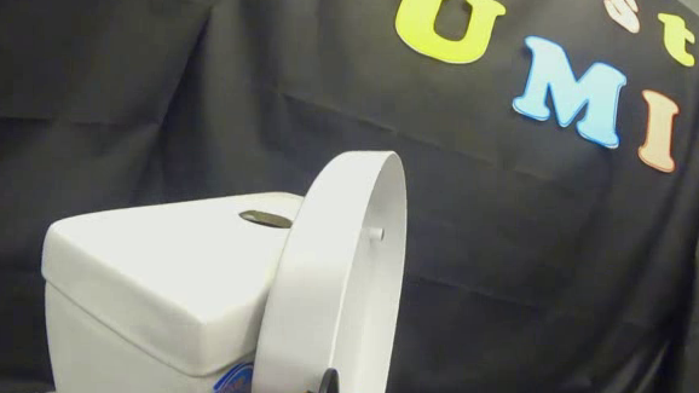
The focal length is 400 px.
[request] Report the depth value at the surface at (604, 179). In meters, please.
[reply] Around 1.004 meters.
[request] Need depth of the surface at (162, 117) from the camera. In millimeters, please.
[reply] Depth: 900 millimeters.
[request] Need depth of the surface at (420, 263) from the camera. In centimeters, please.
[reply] The camera is 99.4 centimeters from the surface at (420, 263).
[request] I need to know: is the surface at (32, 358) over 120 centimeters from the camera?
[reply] no
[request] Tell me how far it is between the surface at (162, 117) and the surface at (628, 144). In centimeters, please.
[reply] The distance is about 133.3 centimeters.
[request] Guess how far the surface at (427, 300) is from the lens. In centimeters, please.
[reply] Roughly 98.8 centimeters from the viewpoint.
